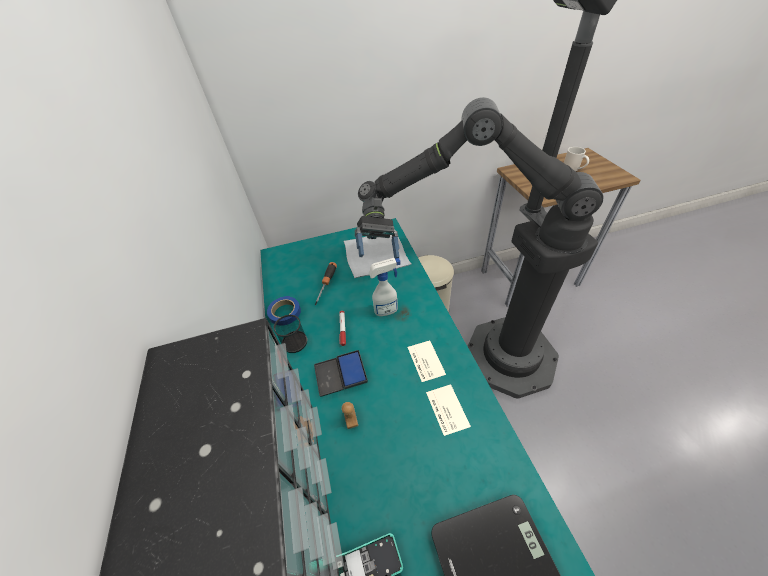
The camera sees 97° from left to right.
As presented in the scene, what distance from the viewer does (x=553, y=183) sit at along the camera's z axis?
103.2 centimetres

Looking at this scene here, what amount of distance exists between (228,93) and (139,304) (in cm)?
109.3

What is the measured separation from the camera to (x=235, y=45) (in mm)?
1158

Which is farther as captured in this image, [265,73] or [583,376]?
[583,376]

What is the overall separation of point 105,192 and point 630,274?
2.646 metres

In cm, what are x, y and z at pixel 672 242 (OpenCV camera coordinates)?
(202.5, -31.9, 239.2)

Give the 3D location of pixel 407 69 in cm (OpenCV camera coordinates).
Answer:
(9.4, -87.4, 136.3)

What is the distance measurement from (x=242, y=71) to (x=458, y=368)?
49.60 inches

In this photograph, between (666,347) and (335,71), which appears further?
(666,347)

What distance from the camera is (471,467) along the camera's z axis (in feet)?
2.734

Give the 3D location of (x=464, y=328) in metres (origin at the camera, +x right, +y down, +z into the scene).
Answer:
(0.476, 0.240, 2.017)

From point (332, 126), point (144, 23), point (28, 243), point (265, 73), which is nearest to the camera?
point (28, 243)

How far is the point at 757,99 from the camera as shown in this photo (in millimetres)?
2023

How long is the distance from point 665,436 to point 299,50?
2.216 m

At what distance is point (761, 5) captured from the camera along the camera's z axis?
1.611m

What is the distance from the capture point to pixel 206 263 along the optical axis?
781mm

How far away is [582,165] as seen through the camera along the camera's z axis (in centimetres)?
174.5

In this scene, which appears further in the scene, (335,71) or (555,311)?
(555,311)

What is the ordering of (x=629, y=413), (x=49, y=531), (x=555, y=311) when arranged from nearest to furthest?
1. (x=49, y=531)
2. (x=629, y=413)
3. (x=555, y=311)

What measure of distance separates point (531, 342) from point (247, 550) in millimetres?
1555

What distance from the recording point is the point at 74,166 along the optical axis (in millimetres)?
412

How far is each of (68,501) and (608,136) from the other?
2.432 m

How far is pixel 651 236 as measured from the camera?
2.448 m
